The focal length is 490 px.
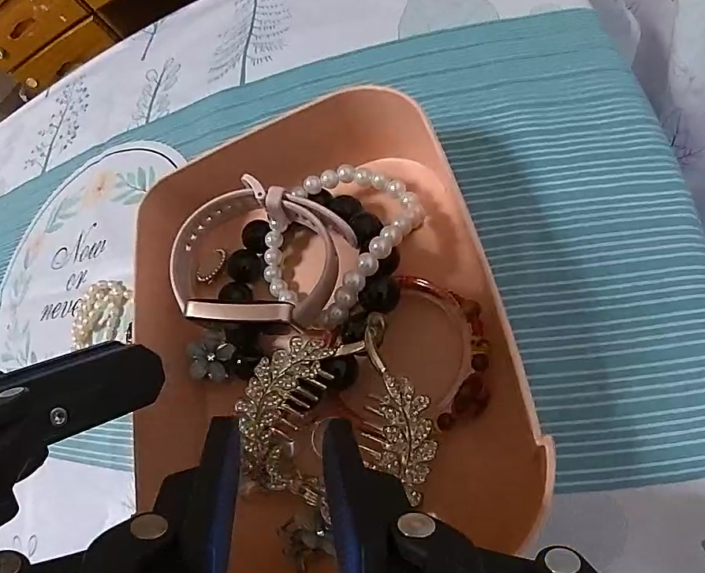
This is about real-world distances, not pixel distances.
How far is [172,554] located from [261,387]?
0.098m

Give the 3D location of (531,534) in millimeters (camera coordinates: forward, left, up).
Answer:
(98, -44, -57)

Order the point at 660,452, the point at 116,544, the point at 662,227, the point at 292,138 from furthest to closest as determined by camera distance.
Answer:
the point at 292,138 > the point at 662,227 > the point at 660,452 > the point at 116,544

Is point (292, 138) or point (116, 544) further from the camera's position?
point (292, 138)

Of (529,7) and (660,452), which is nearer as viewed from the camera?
(660,452)

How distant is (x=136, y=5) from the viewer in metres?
0.777

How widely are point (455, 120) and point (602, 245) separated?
8.9cm

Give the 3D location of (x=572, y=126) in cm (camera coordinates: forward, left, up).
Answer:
(19.1, -10.0, 7.1)

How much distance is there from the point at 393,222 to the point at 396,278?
0.067ft

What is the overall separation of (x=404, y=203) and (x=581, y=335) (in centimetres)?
8.4

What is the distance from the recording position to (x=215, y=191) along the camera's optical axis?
0.213m

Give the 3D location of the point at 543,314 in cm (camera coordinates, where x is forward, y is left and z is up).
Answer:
(16.7, -7.0, -0.9)

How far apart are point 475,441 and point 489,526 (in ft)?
0.096

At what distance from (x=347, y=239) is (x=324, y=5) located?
208 mm

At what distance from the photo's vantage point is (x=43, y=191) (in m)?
0.335

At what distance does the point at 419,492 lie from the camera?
0.480ft

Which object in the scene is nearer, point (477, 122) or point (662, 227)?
point (662, 227)

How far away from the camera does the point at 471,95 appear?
21.6 centimetres

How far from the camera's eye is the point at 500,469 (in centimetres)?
14.7

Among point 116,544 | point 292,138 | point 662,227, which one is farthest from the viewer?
point 292,138

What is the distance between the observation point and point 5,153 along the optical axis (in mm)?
409

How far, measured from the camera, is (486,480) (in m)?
0.147

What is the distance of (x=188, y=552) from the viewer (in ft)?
0.225
